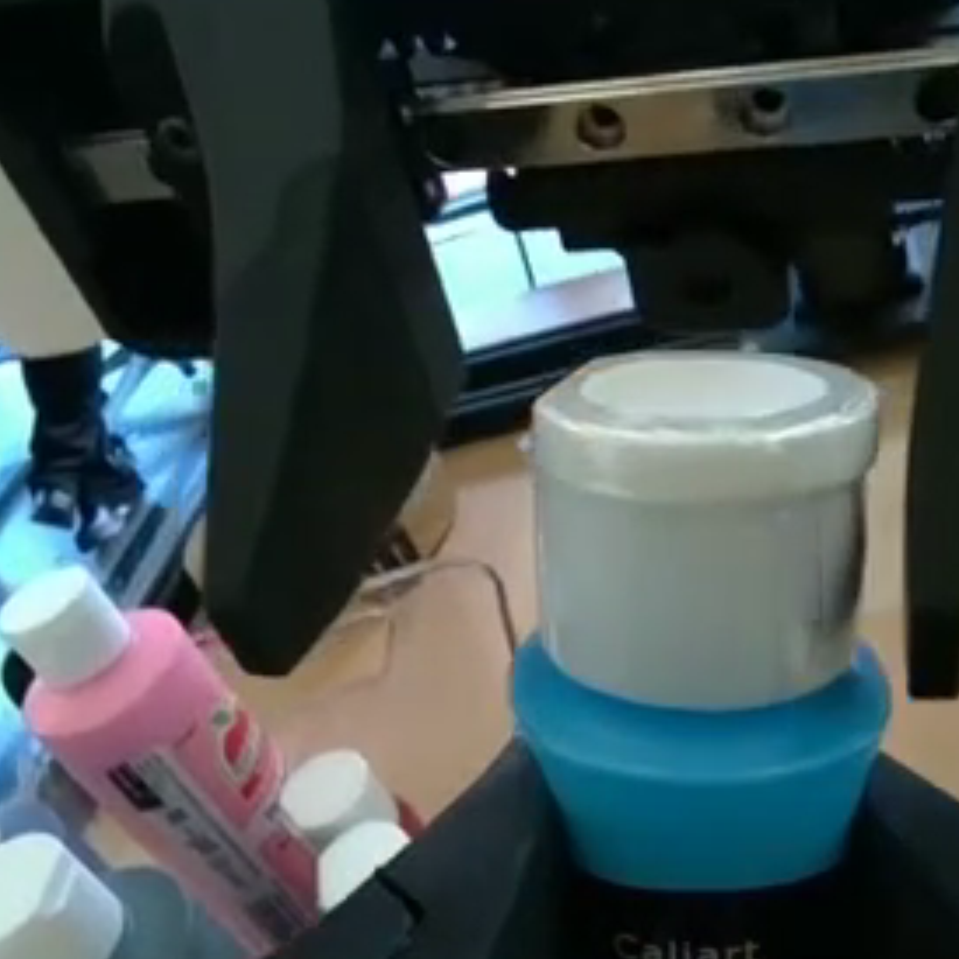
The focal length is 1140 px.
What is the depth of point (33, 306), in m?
0.45
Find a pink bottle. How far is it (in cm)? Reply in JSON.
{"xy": [145, 729], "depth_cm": 31.0}
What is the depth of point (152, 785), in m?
0.32
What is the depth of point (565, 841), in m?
0.09
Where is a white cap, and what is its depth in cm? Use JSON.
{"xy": [29, 915], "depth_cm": 21.5}
